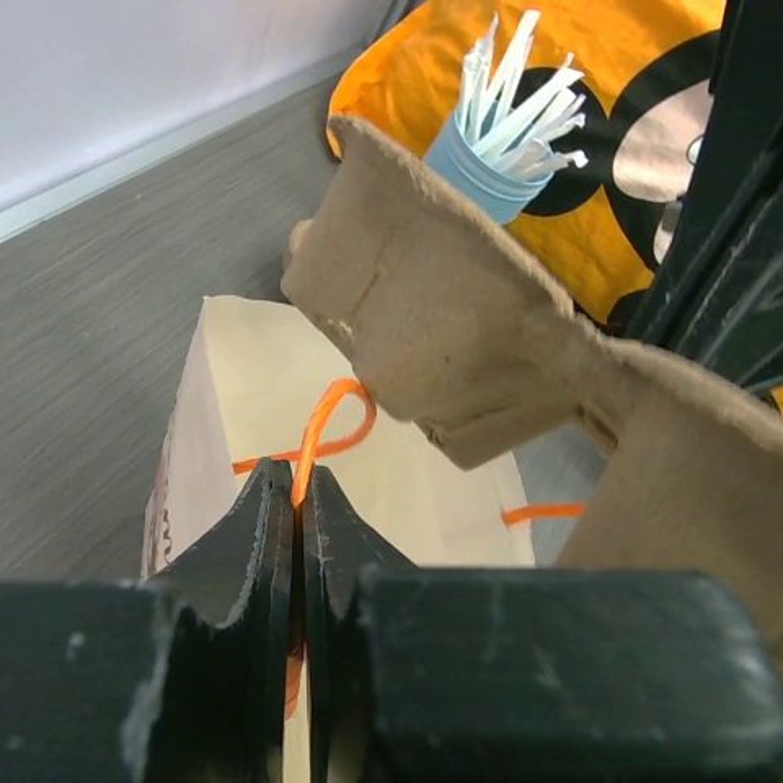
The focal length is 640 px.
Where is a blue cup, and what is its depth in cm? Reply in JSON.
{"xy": [499, 194], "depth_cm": 55.5}
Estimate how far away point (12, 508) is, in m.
0.430
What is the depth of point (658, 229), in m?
0.623
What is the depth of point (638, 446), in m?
0.124
